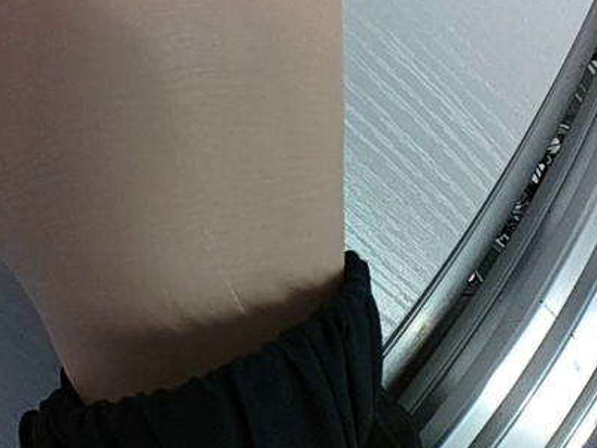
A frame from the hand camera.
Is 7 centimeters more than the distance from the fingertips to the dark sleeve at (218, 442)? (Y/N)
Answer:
Y.
